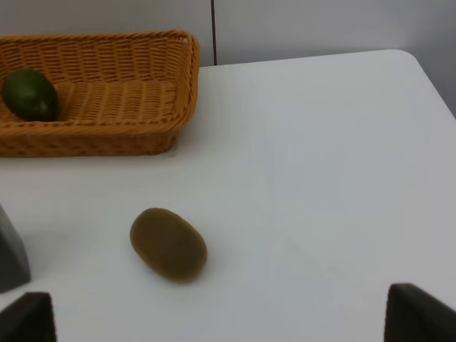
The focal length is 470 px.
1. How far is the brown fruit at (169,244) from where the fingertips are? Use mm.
307 mm.
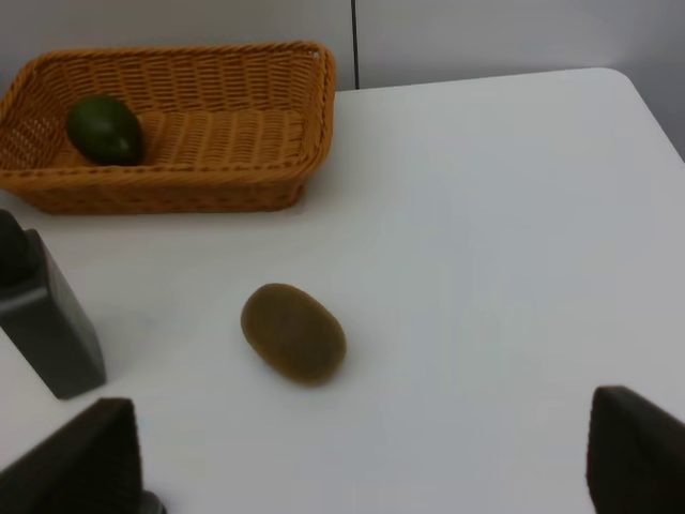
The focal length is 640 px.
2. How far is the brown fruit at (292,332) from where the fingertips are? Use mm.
308 mm.
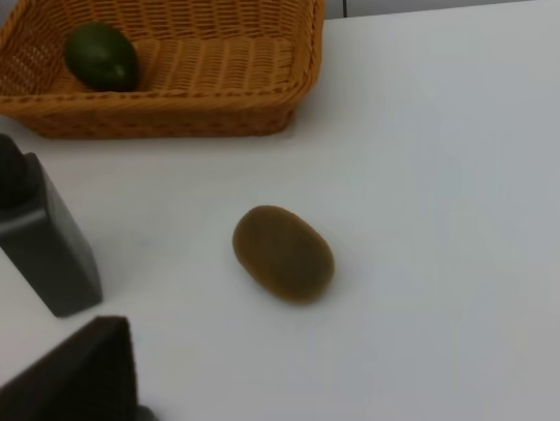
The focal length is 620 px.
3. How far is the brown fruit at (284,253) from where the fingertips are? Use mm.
307 mm.
